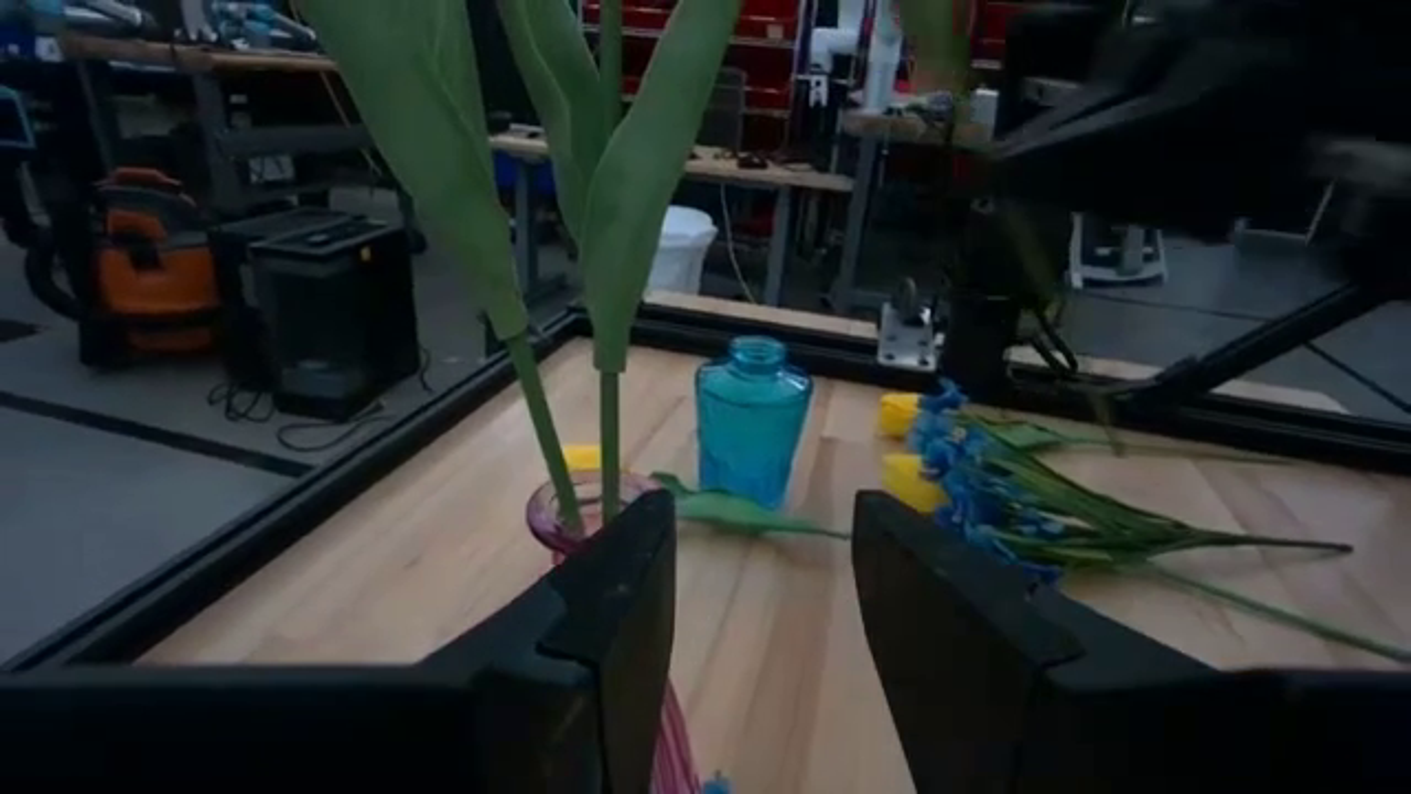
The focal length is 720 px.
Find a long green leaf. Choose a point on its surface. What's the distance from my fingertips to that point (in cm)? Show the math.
Where the fingertips would meet: pixel (776, 528), depth ≈ 11.0 cm
Long green leaf: pixel (653, 140), depth ≈ 14.7 cm
Ahead = object depth − fingertip depth = 14.7 − 11.0 = 3.7 cm
Right of the fingertips ≈ -2.2 cm
Down from the fingertips ≈ -7.4 cm
Distance = √(ahead² + right² + down²) = √(3.7² + (-2.2)² + (-7.4)²) = 8.6 cm
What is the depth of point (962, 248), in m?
0.570
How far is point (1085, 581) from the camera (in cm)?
39.6
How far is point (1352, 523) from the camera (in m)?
0.476
